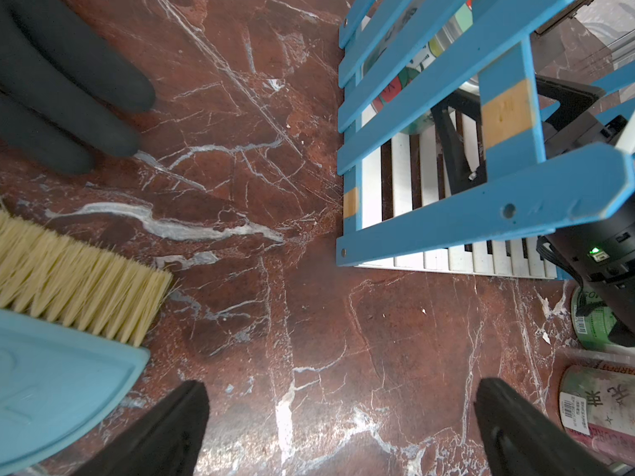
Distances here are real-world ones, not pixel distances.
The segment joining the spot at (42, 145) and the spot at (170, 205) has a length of 59 millimeters.
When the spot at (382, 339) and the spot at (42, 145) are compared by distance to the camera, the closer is the spot at (42, 145).
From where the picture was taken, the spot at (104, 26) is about 184 millimeters away.
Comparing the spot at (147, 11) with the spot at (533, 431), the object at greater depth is the spot at (147, 11).
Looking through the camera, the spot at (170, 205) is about 182 millimeters away.
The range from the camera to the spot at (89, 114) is 156 millimeters.
